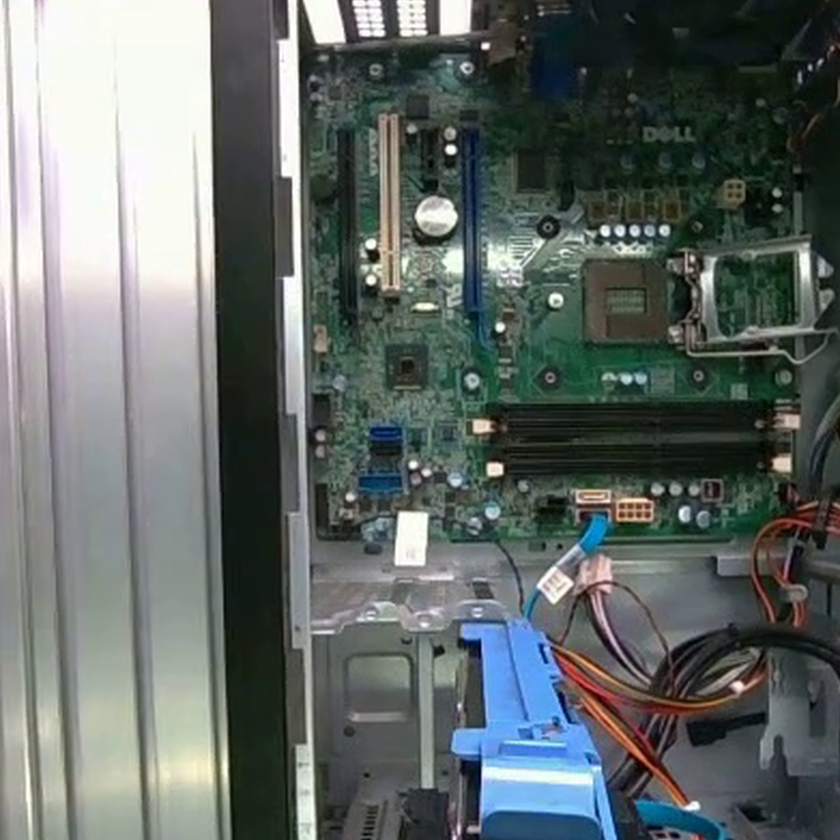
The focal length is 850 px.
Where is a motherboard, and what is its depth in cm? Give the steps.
Position in the image: (510, 233)
Edges: (551, 85), (554, 534)
Size in pixels = √((554 − 551)² + (534 − 85)²) = 449 px
Physical size ≈ 22.4 cm
Distance = focal length × physical size ÷ size in pixels = 850 × 22.4 ÷ 449 = 42.4 cm
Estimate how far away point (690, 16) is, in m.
0.336
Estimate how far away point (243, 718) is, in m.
0.272
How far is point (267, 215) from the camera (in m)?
0.268
